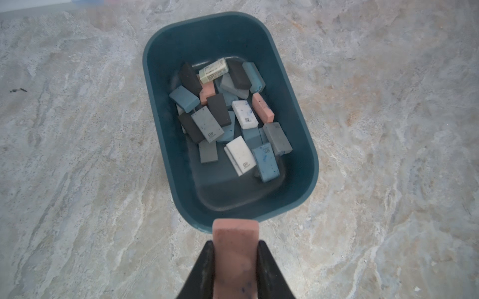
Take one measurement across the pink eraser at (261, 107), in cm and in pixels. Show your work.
Actual size ~ 4.6 cm
Edges: (252, 95), (271, 122)
Apparent size = sqrt((271 - 252)**2 + (122 - 95)**2) = 33 px
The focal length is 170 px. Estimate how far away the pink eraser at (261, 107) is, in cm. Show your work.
Depth = focal length * actual size / apparent size = 170 * 4.6 / 33 = 23.7 cm
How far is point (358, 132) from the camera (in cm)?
27.0
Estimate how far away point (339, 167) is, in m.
0.26
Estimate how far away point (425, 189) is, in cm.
25.8
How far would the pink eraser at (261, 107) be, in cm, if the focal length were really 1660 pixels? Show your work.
Depth = focal length * actual size / apparent size = 1660 * 4.6 / 33 = 231.4 cm
